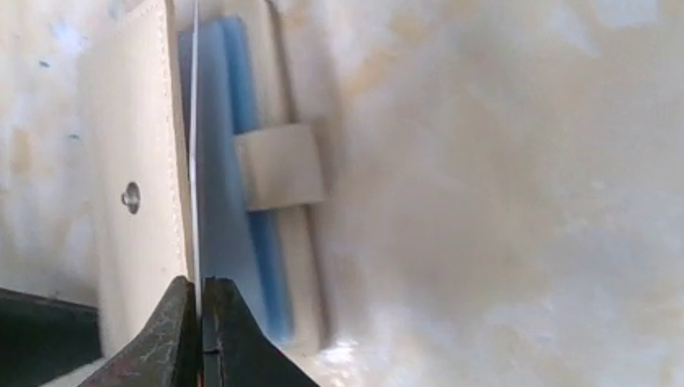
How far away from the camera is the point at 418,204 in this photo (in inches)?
7.30

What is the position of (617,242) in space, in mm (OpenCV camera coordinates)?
(58, 11, 163)

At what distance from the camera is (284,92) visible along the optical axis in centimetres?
20.4

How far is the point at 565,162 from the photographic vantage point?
168 mm

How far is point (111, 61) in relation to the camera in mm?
199

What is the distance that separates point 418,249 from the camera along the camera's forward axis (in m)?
0.186

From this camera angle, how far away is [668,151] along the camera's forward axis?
15.8 centimetres

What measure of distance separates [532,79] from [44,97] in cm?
18.4

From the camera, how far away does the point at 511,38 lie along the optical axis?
0.173m

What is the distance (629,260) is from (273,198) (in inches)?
3.35

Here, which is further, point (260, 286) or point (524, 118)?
point (260, 286)

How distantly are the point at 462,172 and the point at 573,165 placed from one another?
0.025 meters

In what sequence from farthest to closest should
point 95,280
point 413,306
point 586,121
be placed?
1. point 95,280
2. point 413,306
3. point 586,121

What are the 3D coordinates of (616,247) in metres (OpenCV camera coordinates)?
(0.058, 0.012, 0.163)

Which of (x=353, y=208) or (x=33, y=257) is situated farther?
(x=33, y=257)

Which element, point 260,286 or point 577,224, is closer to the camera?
point 577,224

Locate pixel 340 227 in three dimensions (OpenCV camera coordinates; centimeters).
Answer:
(-0.1, 0.9, 19.7)

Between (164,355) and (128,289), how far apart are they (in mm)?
110

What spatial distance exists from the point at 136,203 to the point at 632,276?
0.123m

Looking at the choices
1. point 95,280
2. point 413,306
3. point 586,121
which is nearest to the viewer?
point 586,121

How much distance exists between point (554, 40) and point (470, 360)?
0.078 m

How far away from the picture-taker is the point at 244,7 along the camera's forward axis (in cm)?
21.1

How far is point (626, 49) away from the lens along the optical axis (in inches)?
6.33
